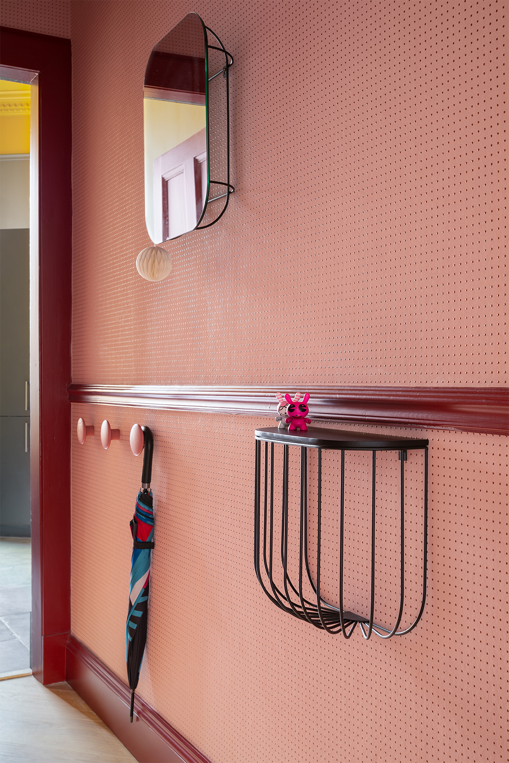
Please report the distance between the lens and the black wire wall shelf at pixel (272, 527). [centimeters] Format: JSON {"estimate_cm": 200}
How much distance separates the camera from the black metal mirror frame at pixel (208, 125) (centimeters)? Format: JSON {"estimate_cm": 235}
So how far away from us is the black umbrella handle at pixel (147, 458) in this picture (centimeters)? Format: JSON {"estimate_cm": 270}
